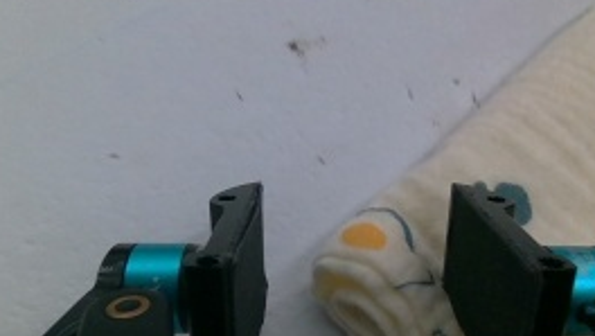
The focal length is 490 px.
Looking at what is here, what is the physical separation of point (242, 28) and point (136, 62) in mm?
36

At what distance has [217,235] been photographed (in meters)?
0.08

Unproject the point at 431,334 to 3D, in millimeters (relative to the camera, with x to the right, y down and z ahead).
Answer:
(23, 29, 82)

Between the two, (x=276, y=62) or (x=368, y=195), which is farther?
(x=276, y=62)

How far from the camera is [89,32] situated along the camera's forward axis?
0.512ft

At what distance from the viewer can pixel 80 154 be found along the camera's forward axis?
130 millimetres

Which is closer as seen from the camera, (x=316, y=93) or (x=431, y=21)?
(x=316, y=93)

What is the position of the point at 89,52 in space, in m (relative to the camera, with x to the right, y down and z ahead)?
(-0.063, -0.035, 0.151)

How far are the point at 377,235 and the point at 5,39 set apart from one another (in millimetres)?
131

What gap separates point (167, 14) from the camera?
0.538 ft

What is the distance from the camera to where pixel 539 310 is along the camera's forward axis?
0.214 ft

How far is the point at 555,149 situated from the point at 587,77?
38 millimetres

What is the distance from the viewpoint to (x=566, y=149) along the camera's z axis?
0.11 m

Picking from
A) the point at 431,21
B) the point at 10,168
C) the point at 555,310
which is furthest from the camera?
the point at 431,21

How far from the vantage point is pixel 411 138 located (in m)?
0.14

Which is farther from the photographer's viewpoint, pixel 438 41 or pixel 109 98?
pixel 438 41

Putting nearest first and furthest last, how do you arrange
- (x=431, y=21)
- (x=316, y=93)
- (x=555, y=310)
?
(x=555, y=310) < (x=316, y=93) < (x=431, y=21)

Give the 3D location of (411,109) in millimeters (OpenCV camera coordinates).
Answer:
(35, -18, 149)

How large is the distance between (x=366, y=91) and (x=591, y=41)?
70 mm

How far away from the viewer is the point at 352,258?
0.09 metres

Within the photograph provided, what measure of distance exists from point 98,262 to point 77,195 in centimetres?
2.0

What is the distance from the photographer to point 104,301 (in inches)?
2.73
